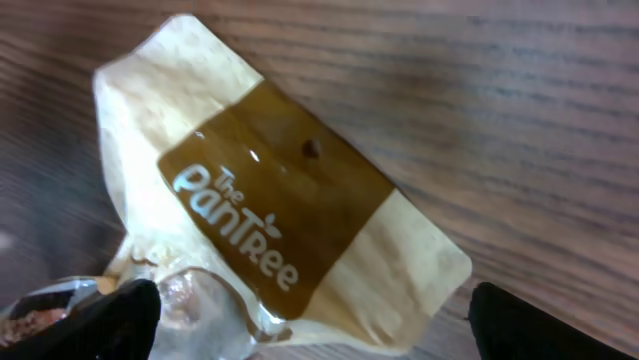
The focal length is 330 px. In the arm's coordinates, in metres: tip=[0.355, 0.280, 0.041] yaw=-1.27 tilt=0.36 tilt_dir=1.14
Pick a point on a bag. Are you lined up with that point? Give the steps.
Bag: at (280, 220)
Going straight down, the gripper lands at: (340, 252)
Error right in the picture ≈ -0.022 m
Error up in the picture ≈ 0.014 m
Picture right, in the arm's axes = (cos(yaw), sin(yaw)) = (cos(-1.27), sin(-1.27)) = (0.296, -0.955)
Picture up, in the arm's axes = (-sin(yaw), cos(yaw)) = (0.955, 0.296)
Move = error right × picture right + error up × picture up = -0.022 × (0.296, -0.955) + 0.014 × (0.955, 0.296) = (0.007, 0.025) m
Goal = tip + move = (0.355, 0.280) + (0.007, 0.025) = (0.362, 0.305) m
Length of the move = √(0.007² + 0.025²) = 0.026 m
Lined up (within 0.02 m)? 0.026 ≥ 0.02, so no
